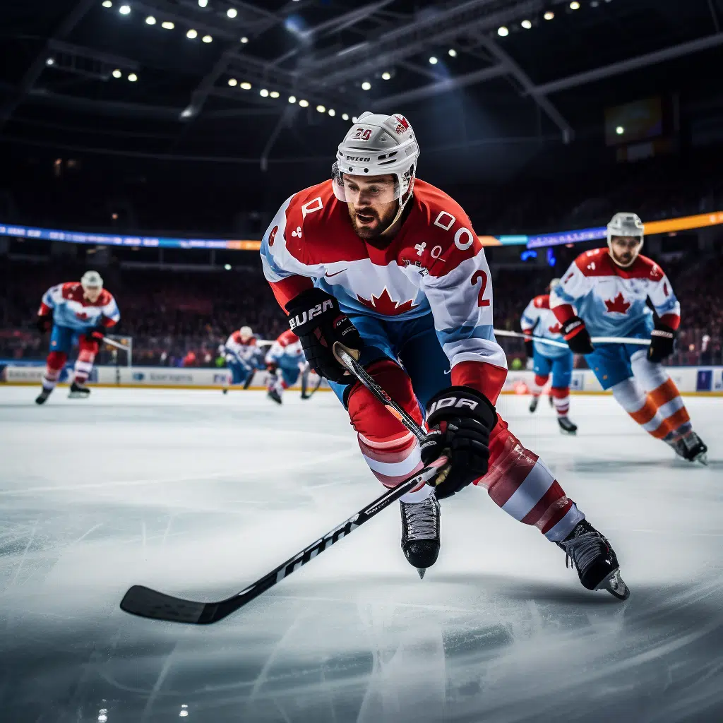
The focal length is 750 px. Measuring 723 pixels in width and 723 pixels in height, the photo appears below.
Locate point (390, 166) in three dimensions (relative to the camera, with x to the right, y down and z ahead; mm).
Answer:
(76, -504, 1944)

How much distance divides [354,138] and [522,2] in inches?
590

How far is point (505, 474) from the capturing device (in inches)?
73.9

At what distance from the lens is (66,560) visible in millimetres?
2115

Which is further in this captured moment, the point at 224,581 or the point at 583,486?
the point at 583,486

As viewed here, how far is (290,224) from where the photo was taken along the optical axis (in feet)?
7.57

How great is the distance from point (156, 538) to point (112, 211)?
899 inches

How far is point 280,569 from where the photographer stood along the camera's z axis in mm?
1562

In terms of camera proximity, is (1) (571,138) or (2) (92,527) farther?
(1) (571,138)

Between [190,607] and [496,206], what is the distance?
22.7m

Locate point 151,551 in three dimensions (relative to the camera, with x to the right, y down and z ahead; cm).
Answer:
(-64, 57, 228)

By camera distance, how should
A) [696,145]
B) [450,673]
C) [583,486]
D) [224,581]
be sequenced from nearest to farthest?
[450,673], [224,581], [583,486], [696,145]

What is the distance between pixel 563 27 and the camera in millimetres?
17078

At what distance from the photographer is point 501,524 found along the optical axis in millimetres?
2691

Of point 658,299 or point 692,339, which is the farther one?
point 692,339

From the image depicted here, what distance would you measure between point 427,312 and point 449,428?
0.85m

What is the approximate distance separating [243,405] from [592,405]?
15.6ft

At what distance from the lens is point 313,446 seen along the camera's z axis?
517 cm

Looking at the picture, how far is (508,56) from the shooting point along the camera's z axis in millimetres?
18469

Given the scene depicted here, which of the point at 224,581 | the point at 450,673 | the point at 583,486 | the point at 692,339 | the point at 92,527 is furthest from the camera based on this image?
the point at 692,339

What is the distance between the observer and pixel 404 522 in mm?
2225

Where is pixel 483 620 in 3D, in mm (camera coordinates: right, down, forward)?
(264, 562, 1635)

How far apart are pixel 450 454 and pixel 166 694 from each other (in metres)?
0.73
